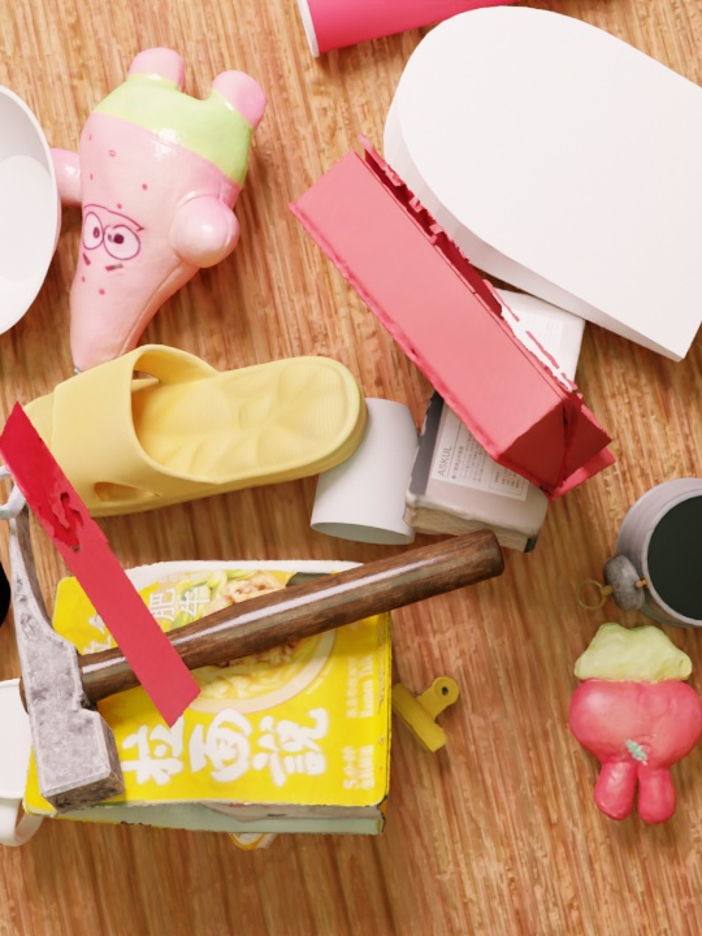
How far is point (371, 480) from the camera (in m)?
0.787
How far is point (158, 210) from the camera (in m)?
0.780
